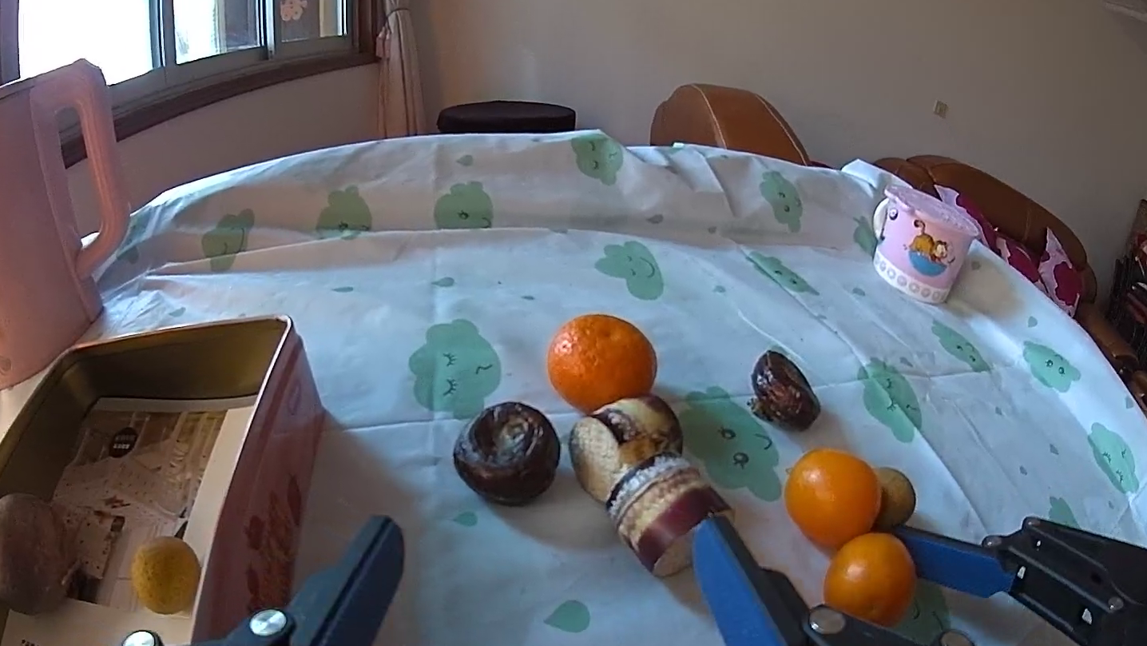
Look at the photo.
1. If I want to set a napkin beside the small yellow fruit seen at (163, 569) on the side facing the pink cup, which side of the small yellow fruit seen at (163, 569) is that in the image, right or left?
Right.
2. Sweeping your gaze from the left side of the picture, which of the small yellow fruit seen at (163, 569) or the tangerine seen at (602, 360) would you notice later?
The tangerine.
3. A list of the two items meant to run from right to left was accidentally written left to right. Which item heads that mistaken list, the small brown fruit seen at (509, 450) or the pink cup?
The small brown fruit.
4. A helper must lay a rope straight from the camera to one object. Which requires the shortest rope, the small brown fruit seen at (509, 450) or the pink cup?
The small brown fruit.
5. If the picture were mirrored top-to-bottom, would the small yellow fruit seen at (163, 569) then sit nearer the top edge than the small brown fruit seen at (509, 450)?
Yes.
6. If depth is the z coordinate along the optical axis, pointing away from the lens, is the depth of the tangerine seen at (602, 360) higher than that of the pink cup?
No.
